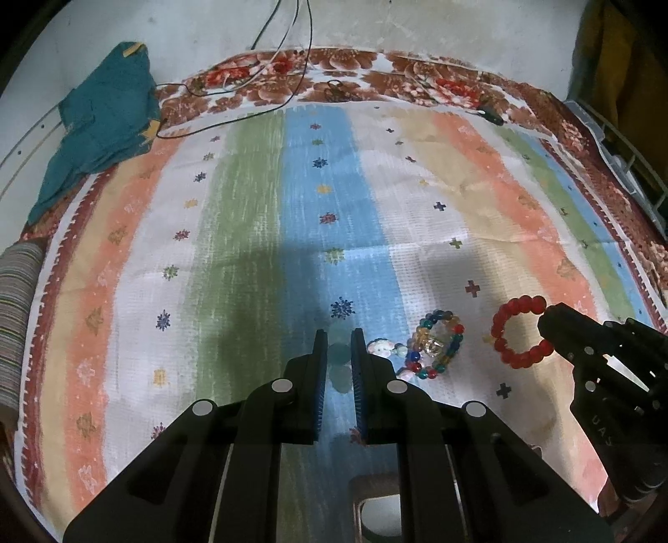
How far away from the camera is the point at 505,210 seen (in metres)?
0.312

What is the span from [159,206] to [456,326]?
0.413m

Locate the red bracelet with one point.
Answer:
(518, 332)

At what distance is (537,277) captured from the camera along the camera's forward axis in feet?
0.836

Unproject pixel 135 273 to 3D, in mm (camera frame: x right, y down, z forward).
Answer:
(-247, -2, 241)

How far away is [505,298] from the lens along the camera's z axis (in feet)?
0.790

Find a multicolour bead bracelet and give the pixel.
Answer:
(436, 347)

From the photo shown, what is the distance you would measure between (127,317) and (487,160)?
604 millimetres

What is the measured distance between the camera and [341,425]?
183mm

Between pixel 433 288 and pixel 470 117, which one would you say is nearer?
pixel 433 288

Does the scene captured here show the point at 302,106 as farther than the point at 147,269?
Yes

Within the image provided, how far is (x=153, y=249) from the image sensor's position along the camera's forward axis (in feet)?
0.853

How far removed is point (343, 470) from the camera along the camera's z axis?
0.530 feet

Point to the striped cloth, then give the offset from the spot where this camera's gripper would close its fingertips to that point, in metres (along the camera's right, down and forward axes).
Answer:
[259,201], offset (-0.100, -0.129, 0.176)

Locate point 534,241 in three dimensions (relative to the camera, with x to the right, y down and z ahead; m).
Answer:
(0.279, -0.048, 0.285)

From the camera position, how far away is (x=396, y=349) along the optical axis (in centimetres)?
21.6

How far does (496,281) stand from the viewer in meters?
0.250

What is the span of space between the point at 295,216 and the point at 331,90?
1.436 feet

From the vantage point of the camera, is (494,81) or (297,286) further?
(494,81)

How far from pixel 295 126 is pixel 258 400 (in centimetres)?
46.2
